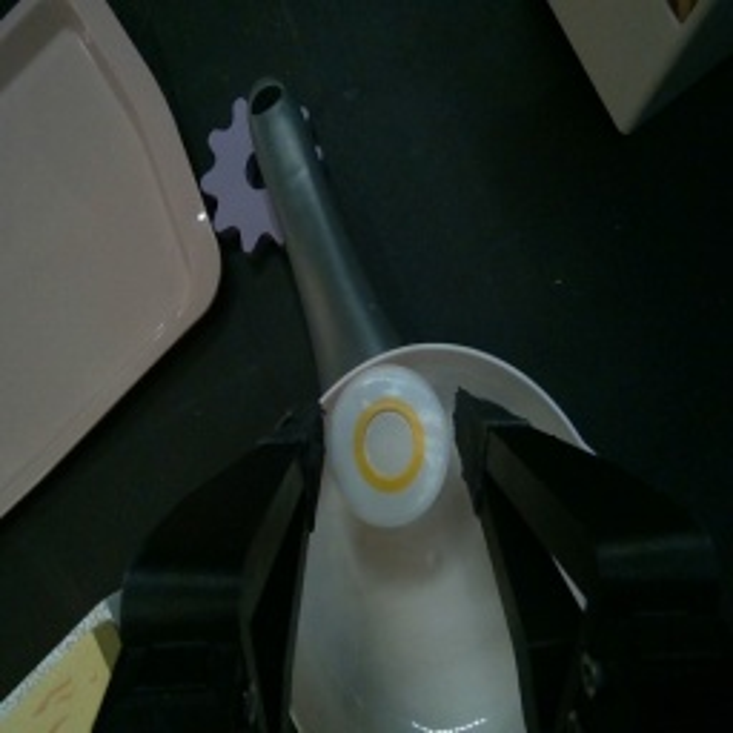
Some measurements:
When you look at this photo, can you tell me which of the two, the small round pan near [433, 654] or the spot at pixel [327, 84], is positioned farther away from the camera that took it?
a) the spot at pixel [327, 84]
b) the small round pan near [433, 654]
a
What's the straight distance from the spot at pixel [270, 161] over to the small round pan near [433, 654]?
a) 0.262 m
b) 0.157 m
b
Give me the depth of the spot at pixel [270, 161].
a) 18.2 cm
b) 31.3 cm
a
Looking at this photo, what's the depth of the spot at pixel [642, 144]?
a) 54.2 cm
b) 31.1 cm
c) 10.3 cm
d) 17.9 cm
d
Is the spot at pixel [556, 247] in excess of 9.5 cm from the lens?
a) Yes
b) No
a
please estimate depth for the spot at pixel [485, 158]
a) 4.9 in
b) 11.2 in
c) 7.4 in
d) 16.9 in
c
